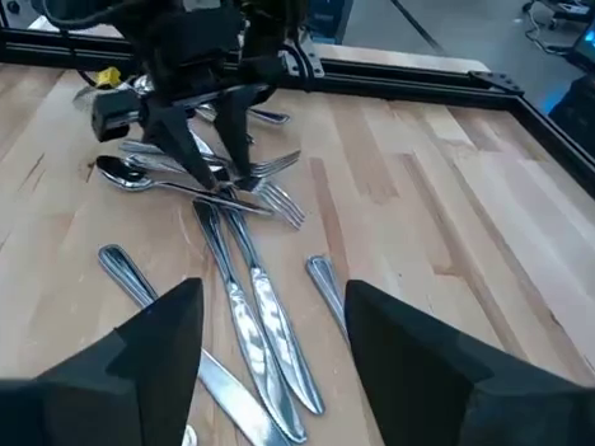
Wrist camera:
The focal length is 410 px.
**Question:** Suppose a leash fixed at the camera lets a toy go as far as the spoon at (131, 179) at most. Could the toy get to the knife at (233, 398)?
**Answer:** yes

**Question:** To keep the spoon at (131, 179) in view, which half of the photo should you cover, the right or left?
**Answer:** right

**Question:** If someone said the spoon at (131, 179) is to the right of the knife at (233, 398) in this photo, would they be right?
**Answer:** no

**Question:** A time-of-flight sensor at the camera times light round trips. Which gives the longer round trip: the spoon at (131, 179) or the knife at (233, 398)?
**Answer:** the spoon

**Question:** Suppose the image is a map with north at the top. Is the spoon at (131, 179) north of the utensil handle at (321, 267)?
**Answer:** yes

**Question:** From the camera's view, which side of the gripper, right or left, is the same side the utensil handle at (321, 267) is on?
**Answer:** right

